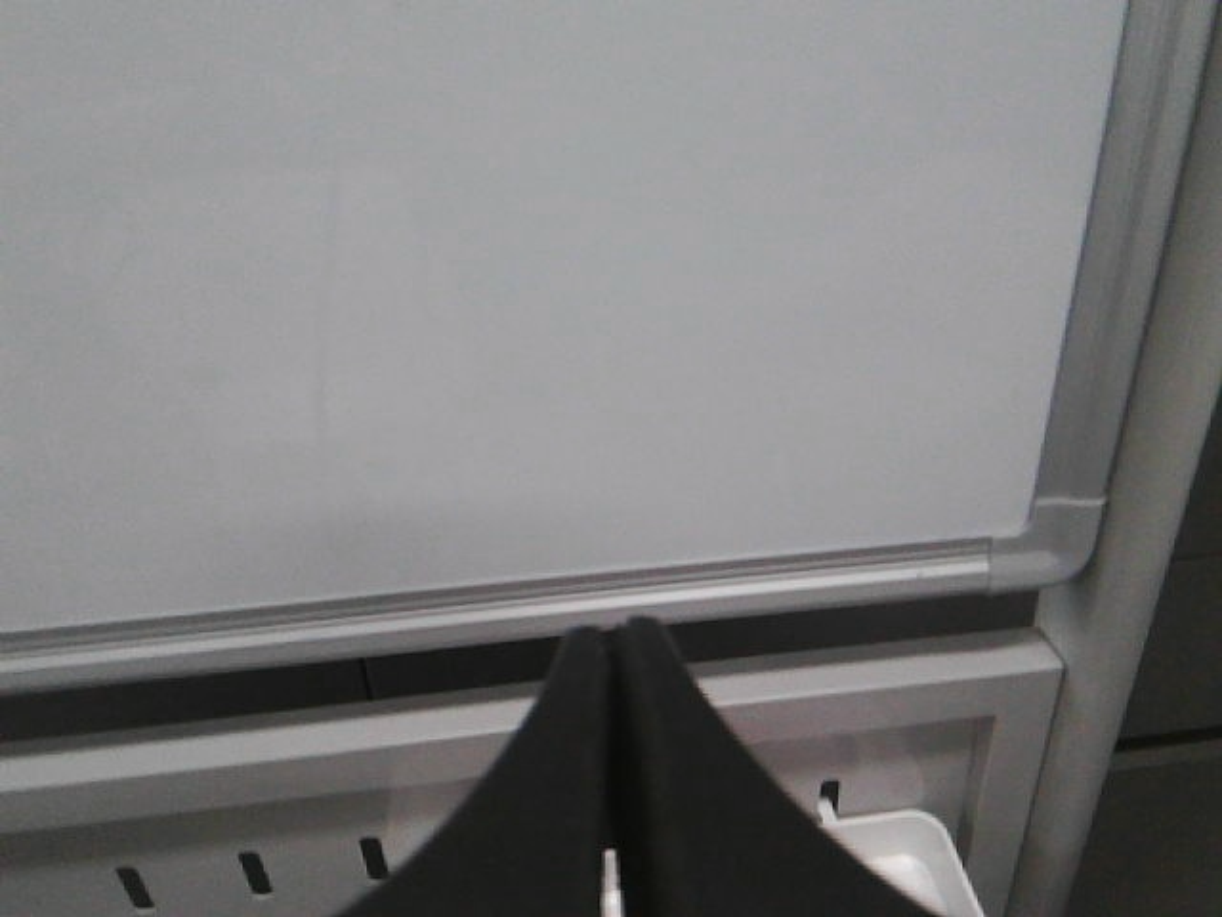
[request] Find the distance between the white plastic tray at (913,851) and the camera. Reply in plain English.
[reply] I'd estimate 33.9 cm.
